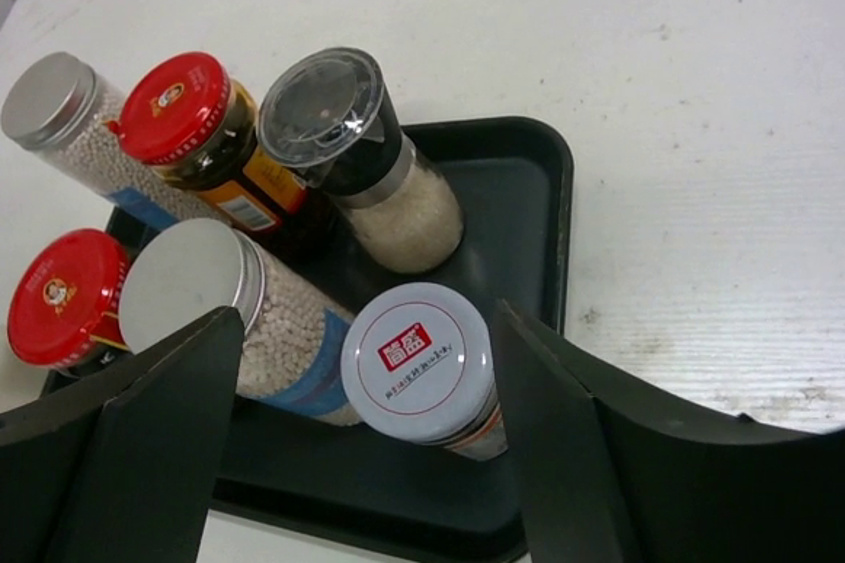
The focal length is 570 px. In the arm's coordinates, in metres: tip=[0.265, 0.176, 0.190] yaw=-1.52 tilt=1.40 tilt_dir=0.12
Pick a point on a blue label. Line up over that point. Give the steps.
Blue label: at (317, 393)
Where the gripper would land: (454, 388)
Gap right in the image ≈ -0.070 m
Gap up in the image ≈ 0.012 m
Image right, in the arm's axes = (cos(yaw), sin(yaw)) = (cos(-1.52), sin(-1.52)) = (0.051, -0.999)
Image up, in the arm's axes = (-sin(yaw), cos(yaw)) = (0.999, 0.051)
Move = gap right × image right + gap up × image up = -0.070 × (0.051, -0.999) + 0.012 × (0.999, 0.051) = (0.008, 0.071) m
New position = tip + move = (0.265, 0.176) + (0.008, 0.071) = (0.273, 0.247) m
Distance to move = √(0.008² + 0.071²) = 0.071 m
Lined up already (within 0.02 m)? 0.071 ≥ 0.02, so no
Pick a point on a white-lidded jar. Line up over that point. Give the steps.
White-lidded jar: at (418, 364)
Where the gripper would land: (454, 388)
Gap right in the image ≈ -0.013 m
Gap up in the image ≈ 0.011 m
Image right, in the arm's axes = (cos(yaw), sin(yaw)) = (cos(-1.52), sin(-1.52)) = (0.051, -0.999)
Image up, in the arm's axes = (-sin(yaw), cos(yaw)) = (0.999, 0.051)
Move = gap right × image right + gap up × image up = -0.013 × (0.051, -0.999) + 0.011 × (0.999, 0.051) = (0.010, 0.014) m
New position = tip + move = (0.265, 0.176) + (0.010, 0.014) = (0.275, 0.190) m
Distance to move = √(0.010² + 0.014²) = 0.017 m
Lined up already (within 0.02 m)? 0.017 < 0.02, so yes
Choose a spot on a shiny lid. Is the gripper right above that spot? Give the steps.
Shiny lid: at (47, 105)
Where the gripper would land: (454, 388)
Gap right in the image ≈ -0.194 m
Gap up in the image ≈ 0.158 m
Image right, in the arm's axes = (cos(yaw), sin(yaw)) = (cos(-1.52), sin(-1.52)) = (0.051, -0.999)
Image up, in the arm's axes = (-sin(yaw), cos(yaw)) = (0.999, 0.051)
Move = gap right × image right + gap up × image up = -0.194 × (0.051, -0.999) + 0.158 × (0.999, 0.051) = (0.148, 0.202) m
New position = tip + move = (0.265, 0.176) + (0.148, 0.202) = (0.413, 0.378) m
Distance to move = √(0.148² + 0.202²) = 0.250 m
Lined up (within 0.02 m)? 0.250 ≥ 0.02, so no
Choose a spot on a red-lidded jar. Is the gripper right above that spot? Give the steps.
Red-lidded jar: at (188, 120)
Where the gripper would land: (454, 388)
Gap right in the image ≈ -0.107 m
Gap up in the image ≈ 0.129 m
Image right, in the arm's axes = (cos(yaw), sin(yaw)) = (cos(-1.52), sin(-1.52)) = (0.051, -0.999)
Image up, in the arm's axes = (-sin(yaw), cos(yaw)) = (0.999, 0.051)
Move = gap right × image right + gap up × image up = -0.107 × (0.051, -0.999) + 0.129 × (0.999, 0.051) = (0.123, 0.113) m
New position = tip + move = (0.265, 0.176) + (0.123, 0.113) = (0.388, 0.289) m
Distance to move = √(0.123² + 0.113²) = 0.167 m
Lined up (within 0.02 m)? 0.167 ≥ 0.02, so no
